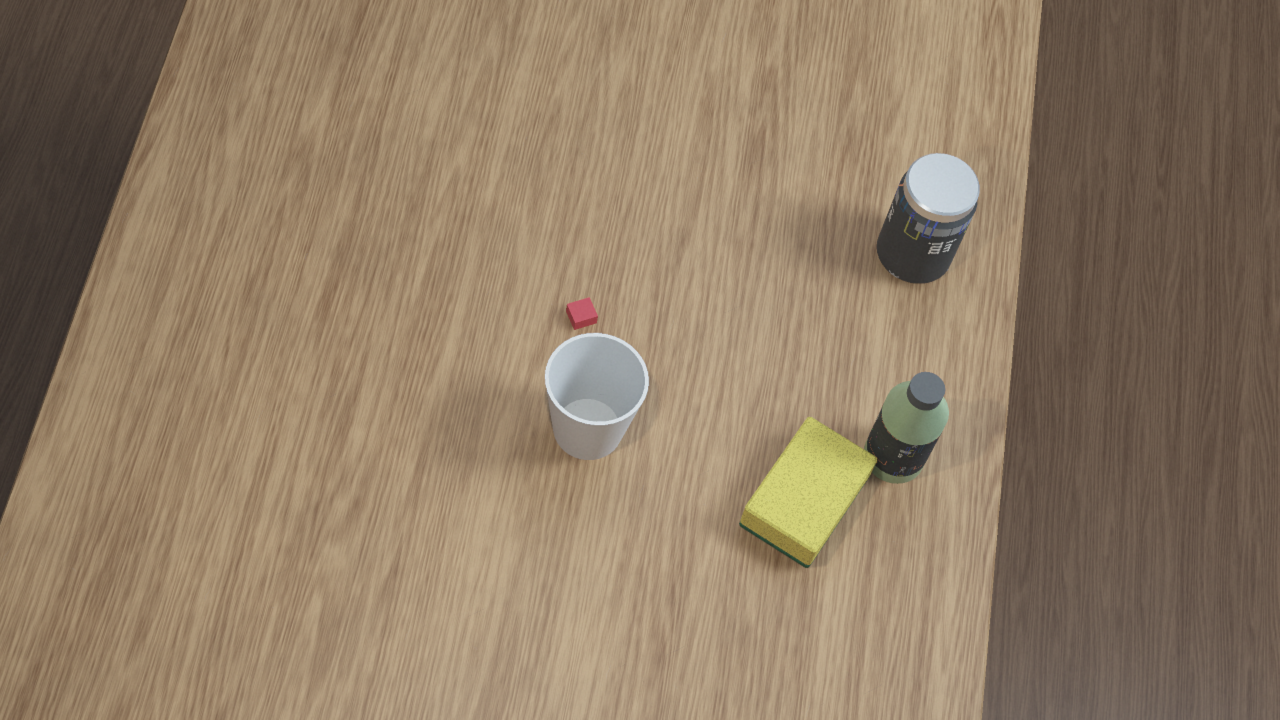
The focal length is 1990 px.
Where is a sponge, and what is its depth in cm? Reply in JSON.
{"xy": [807, 492], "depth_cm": 170.8}
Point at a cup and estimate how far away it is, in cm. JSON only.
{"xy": [594, 393], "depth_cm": 176.0}
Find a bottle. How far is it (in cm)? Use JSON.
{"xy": [908, 428], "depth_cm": 168.1}
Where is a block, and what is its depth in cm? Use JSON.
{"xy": [581, 313], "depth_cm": 179.7}
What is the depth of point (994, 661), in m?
2.69
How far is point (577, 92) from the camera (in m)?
1.93
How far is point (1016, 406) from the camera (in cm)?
288.5
